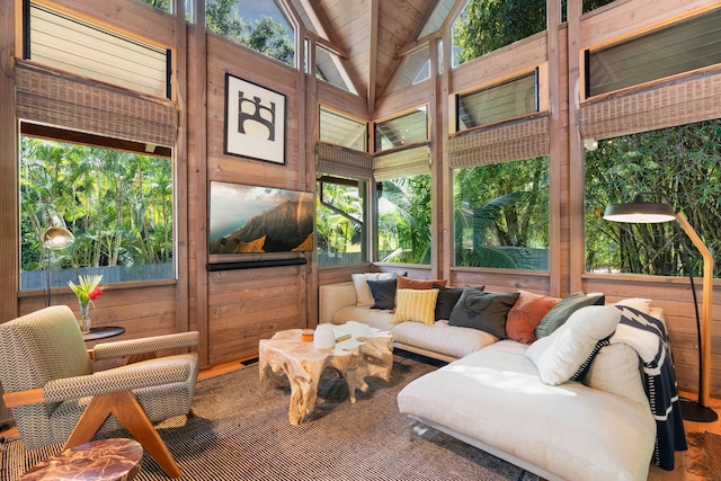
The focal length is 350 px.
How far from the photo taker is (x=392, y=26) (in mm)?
4754

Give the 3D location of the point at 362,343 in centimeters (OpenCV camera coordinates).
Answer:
(1, 81, 279)

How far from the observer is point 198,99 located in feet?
11.4

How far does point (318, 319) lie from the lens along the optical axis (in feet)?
14.9

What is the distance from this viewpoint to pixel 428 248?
15.3ft

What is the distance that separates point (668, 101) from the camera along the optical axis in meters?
2.93

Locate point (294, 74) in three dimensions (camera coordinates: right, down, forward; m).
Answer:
(-0.81, -2.03, 4.32)

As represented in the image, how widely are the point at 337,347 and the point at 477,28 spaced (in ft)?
13.2

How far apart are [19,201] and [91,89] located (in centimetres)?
103

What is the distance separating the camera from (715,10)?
2.81 metres

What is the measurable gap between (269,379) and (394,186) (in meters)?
3.22

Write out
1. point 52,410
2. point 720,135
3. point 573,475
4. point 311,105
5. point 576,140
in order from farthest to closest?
point 311,105 > point 576,140 > point 720,135 > point 52,410 > point 573,475

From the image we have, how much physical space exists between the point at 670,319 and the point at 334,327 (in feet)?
9.44

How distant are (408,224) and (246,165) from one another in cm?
231

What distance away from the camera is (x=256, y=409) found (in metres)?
2.62

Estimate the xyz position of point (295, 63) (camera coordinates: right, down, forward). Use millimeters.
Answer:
(-804, -2194, 4367)

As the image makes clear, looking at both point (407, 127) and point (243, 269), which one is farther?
point (407, 127)

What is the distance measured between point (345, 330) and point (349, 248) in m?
2.04

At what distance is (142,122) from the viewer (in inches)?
123

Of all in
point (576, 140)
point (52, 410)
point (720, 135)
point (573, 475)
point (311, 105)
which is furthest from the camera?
point (311, 105)

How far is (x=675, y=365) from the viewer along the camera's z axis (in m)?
2.99

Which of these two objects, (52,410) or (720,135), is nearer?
(52,410)

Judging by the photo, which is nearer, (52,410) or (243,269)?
(52,410)
